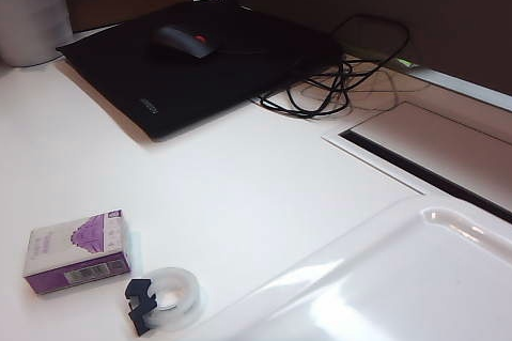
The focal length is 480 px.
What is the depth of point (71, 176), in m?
0.50
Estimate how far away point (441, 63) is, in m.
0.49
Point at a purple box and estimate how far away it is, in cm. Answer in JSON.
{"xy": [76, 253], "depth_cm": 36.4}
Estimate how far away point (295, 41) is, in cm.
63.0
